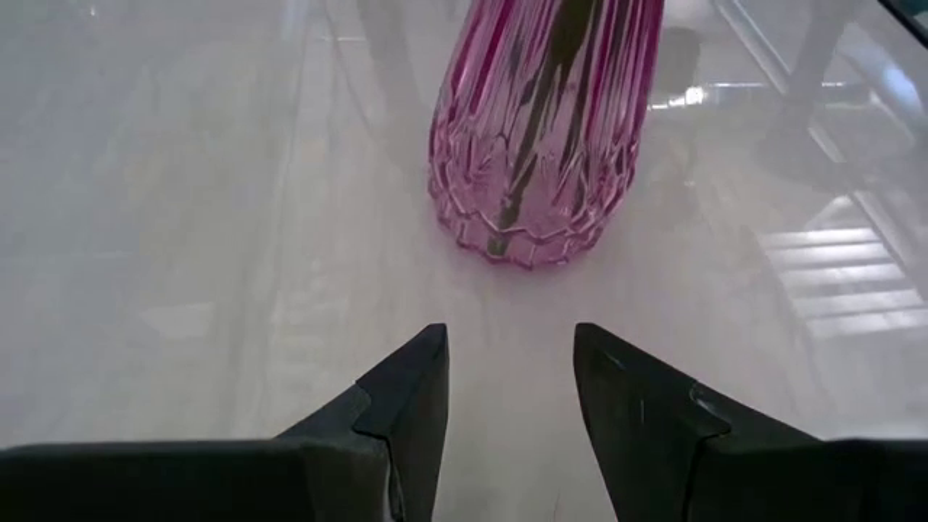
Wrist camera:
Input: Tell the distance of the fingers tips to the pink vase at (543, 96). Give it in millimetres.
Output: 66
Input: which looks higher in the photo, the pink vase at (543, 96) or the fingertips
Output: the pink vase at (543, 96)
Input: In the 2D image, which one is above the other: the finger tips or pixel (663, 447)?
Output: the finger tips
